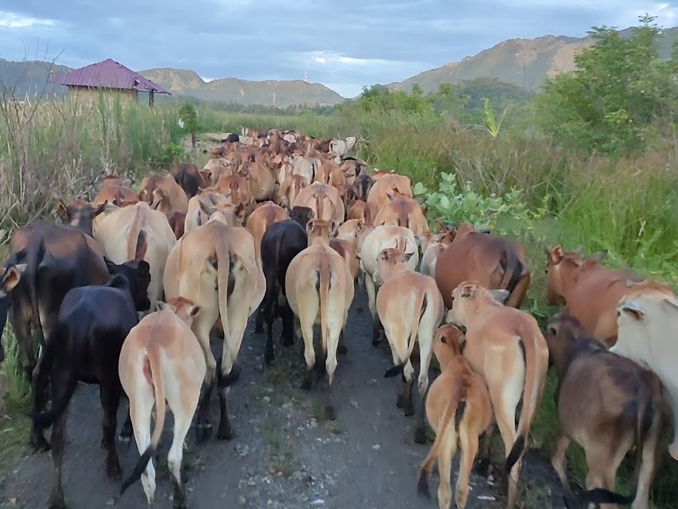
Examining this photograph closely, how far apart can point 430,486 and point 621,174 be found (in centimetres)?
554

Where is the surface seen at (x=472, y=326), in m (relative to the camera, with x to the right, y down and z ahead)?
(0.80, 0.43, 4.00)

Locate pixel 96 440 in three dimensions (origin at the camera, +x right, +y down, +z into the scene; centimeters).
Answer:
(-159, 122, 427)

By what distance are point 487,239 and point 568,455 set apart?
1.73m

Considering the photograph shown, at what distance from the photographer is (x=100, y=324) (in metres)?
3.48

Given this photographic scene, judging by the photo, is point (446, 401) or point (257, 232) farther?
point (257, 232)

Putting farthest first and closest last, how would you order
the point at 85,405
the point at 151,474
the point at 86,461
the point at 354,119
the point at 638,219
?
the point at 354,119 → the point at 638,219 → the point at 85,405 → the point at 86,461 → the point at 151,474

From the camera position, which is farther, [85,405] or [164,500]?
[85,405]

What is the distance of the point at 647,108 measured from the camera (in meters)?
15.1

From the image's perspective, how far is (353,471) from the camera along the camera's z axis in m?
4.15

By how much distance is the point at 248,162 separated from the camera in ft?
31.5

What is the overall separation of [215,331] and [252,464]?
6.86ft

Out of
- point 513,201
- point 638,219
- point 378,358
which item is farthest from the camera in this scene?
point 513,201

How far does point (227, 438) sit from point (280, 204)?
16.3ft

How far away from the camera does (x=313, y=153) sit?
39.3 feet

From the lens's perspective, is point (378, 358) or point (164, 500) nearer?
point (164, 500)

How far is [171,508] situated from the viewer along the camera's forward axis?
366cm

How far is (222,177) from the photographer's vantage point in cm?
805

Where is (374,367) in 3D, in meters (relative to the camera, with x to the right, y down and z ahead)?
(0.30, 0.96, 5.69)

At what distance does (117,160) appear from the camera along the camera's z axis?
11253mm

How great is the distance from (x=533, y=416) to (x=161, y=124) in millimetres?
13487

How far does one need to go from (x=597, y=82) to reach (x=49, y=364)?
1655 centimetres

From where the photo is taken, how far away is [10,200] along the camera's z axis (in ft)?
23.6
